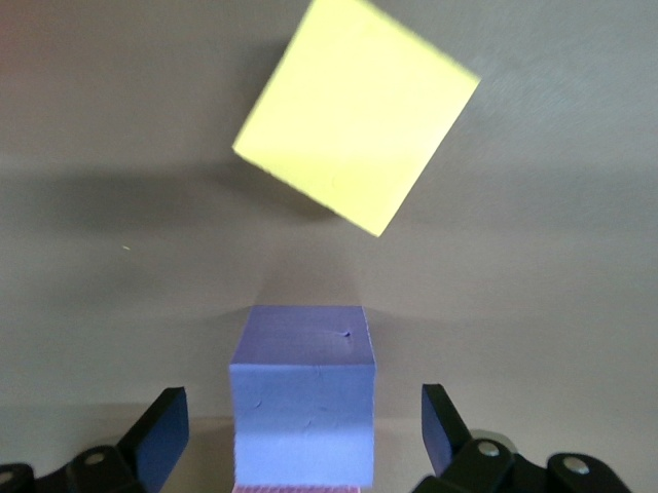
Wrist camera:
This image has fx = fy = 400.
Question: Identify whichever of the spot at [364, 296] and the purple block @ [304, 385] lies farther from the camera.
Answer: spot at [364, 296]

Question: Tell me how far it is between the purple block @ [304, 385] and the spot at [340, 361]. Use mm. Digits only.
Answer: 18

Question: Compute the depth of the spot at [151, 214] in camera coordinates. Use mm. Digits only.
Answer: 201

Question: Camera-to-spot at [45, 346] range, in mm? Digits only.
Answer: 220

Question: How far away does the spot at [515, 74] sit from the point where this was shot, in mm? Digits only.
Answer: 187

Question: How much distance separates the camera from the spot at [340, 361], in mm? Digits only.
Answer: 164

